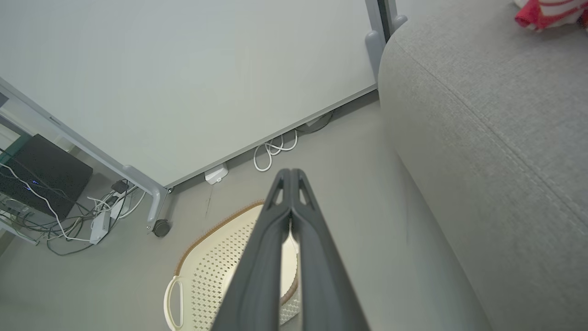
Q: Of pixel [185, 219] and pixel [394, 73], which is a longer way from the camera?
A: pixel [185, 219]
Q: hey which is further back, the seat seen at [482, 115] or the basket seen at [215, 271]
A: the basket
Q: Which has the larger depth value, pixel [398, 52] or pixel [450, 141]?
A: pixel [398, 52]
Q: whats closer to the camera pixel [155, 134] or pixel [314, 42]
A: pixel [314, 42]
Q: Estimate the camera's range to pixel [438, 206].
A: 31.3 centimetres
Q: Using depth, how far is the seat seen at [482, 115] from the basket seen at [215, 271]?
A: 62.7 centimetres
